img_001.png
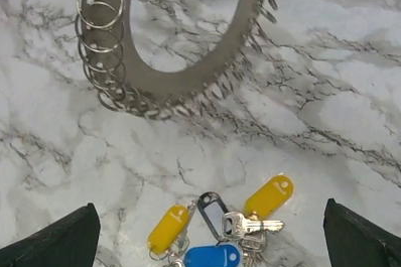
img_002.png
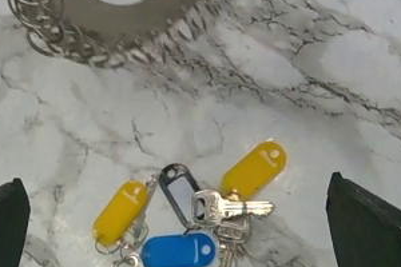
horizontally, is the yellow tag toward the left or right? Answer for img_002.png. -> Right.
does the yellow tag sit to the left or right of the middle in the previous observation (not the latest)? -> Right.
